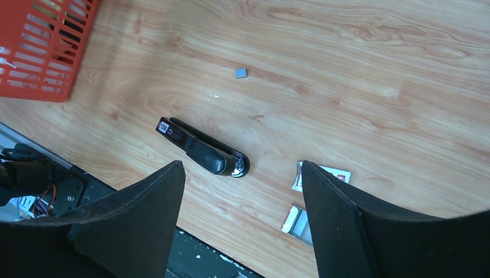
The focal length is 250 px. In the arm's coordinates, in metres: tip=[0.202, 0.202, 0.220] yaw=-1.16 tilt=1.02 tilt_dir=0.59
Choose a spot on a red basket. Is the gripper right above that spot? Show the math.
Red basket: at (45, 25)
Going straight down, the gripper lands at: (282, 166)
Gap right in the picture ~ -0.364 m
Gap up in the picture ~ 0.227 m
Picture right, in the arm's axes = (cos(yaw), sin(yaw)) = (cos(-1.16), sin(-1.16)) = (0.399, -0.917)
Picture up, in the arm's axes = (-sin(yaw), cos(yaw)) = (0.917, 0.399)
Move = gap right * picture right + gap up * picture up = -0.364 * (0.399, -0.917) + 0.227 * (0.917, 0.399) = (0.063, 0.424) m
New position = tip + move = (0.202, 0.202) + (0.063, 0.424) = (0.265, 0.626) m
Distance to move = sqrt(0.063**2 + 0.424**2) = 0.429 m
Lined up (within 0.02 m)? 0.429 >= 0.02, so no
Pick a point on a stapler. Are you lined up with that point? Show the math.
Stapler: at (215, 156)
Going straight down, the gripper lands at: (282, 166)
Gap right in the picture ~ -0.074 m
Gap up in the picture ~ 0.014 m
Picture right, in the arm's axes = (cos(yaw), sin(yaw)) = (cos(-1.16), sin(-1.16)) = (0.399, -0.917)
Picture up, in the arm's axes = (-sin(yaw), cos(yaw)) = (0.917, 0.399)
Move = gap right * picture right + gap up * picture up = -0.074 * (0.399, -0.917) + 0.014 * (0.917, 0.399) = (-0.017, 0.073) m
New position = tip + move = (0.202, 0.202) + (-0.017, 0.073) = (0.185, 0.275) m
Distance to move = sqrt((-0.017)**2 + 0.073**2) = 0.075 m
Lined up (within 0.02 m)? 0.075 >= 0.02, so no
